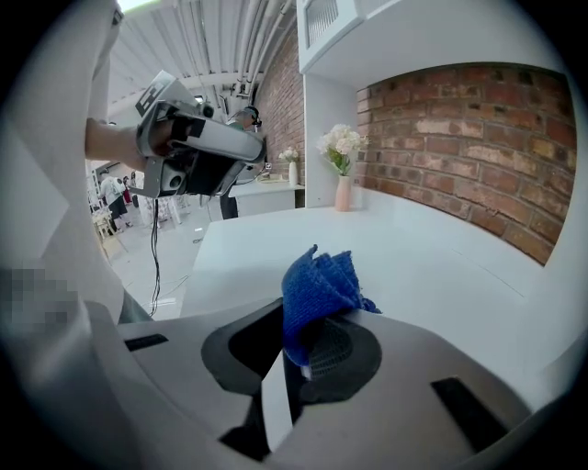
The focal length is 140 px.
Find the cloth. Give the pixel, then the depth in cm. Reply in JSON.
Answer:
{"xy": [322, 285], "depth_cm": 8.1}

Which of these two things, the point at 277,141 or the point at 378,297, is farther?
the point at 277,141

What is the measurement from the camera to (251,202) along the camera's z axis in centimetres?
104.9

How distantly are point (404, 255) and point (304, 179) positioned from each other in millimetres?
1066

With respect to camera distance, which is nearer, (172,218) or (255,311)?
(255,311)

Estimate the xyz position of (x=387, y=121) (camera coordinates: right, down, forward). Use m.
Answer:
(0.365, -0.437, 0.411)

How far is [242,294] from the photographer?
196mm

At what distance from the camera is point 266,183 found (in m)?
1.484

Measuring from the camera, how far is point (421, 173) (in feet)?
1.195

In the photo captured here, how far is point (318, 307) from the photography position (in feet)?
0.255

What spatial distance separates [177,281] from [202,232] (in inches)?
49.01

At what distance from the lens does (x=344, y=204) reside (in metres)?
0.506

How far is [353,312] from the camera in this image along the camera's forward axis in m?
0.075

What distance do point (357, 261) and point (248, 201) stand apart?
3.160 ft

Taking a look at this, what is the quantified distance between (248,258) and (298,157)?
45.93 inches

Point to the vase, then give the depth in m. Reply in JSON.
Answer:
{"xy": [343, 193], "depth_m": 0.493}

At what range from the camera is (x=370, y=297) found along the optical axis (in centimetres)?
17.9

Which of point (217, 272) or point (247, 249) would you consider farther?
point (247, 249)

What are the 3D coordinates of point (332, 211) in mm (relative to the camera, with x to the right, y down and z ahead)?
(140, -76, 524)
